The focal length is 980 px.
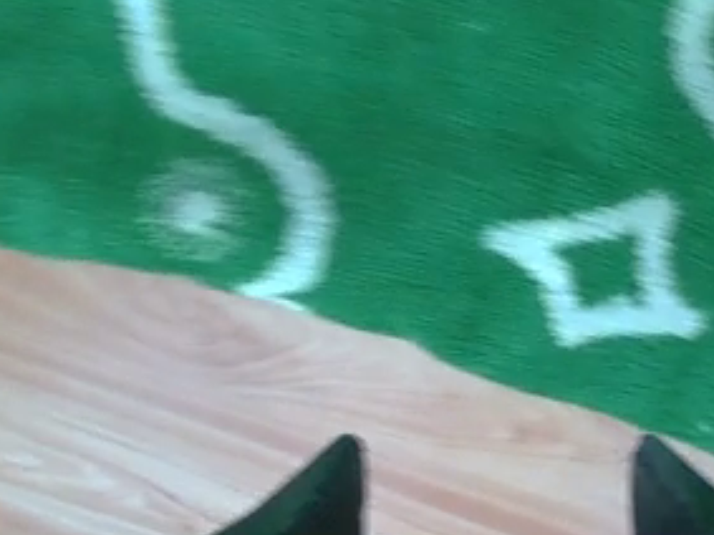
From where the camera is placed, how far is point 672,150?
17.3 cm

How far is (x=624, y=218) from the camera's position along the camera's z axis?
7.23 inches

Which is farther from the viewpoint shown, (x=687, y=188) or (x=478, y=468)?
(x=478, y=468)

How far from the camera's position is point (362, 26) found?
0.18m

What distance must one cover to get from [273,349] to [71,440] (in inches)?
3.62

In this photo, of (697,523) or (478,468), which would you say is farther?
(478,468)

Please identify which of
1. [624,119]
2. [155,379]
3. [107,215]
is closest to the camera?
[624,119]

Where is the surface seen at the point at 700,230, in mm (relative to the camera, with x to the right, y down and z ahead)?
(64, -7, 176)

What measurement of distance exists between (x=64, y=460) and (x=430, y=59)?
8.07 inches

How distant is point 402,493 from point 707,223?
5.29 inches

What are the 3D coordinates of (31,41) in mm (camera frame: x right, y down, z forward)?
(-63, -44, 207)

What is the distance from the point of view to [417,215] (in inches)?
7.56

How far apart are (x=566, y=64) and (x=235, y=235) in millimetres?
71

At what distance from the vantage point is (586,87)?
0.17m

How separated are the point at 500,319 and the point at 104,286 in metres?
0.12

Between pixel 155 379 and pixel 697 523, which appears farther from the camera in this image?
pixel 155 379

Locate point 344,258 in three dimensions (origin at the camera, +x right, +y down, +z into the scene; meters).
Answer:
(-0.002, -0.002, 0.195)

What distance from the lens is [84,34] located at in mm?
205

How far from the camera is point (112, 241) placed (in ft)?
0.66

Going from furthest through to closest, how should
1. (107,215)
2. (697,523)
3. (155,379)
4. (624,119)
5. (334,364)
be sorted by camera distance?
(155,379)
(334,364)
(107,215)
(624,119)
(697,523)

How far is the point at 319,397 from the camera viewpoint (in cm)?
26.6

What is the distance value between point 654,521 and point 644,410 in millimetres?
78

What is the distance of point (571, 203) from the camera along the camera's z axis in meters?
0.19
